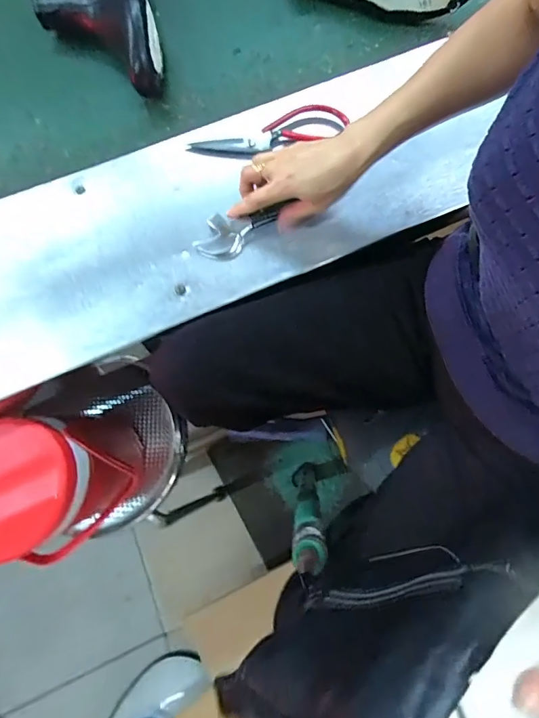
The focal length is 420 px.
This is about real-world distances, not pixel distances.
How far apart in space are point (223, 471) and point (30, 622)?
555 mm

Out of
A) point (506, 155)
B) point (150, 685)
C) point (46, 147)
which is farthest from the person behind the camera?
point (150, 685)

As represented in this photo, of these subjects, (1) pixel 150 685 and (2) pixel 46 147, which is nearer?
(2) pixel 46 147

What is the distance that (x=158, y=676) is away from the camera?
1.17 meters

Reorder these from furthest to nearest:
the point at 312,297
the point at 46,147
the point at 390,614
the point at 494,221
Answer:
the point at 46,147, the point at 312,297, the point at 390,614, the point at 494,221

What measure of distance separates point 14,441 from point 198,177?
0.36m

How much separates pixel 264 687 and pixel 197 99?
0.61 m

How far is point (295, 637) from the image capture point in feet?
0.98

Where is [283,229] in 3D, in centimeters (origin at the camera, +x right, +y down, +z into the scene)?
(1.7, -15.8, 47.9)

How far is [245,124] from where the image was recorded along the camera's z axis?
488 millimetres

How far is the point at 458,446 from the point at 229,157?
43.5cm

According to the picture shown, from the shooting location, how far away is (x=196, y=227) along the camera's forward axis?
1.595ft

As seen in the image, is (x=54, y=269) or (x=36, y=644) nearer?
(x=54, y=269)

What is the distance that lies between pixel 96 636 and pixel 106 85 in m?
1.23

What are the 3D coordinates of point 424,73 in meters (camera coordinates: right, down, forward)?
(0.145, -0.269, 0.341)

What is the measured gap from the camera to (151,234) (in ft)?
1.63

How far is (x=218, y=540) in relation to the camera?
4.074 ft

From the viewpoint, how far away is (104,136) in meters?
0.54

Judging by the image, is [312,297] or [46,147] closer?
[312,297]

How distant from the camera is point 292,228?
479 mm

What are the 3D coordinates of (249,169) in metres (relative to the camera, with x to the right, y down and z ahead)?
(-0.022, -0.214, 0.437)

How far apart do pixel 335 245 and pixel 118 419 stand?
49.3cm

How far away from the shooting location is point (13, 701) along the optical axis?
1186mm
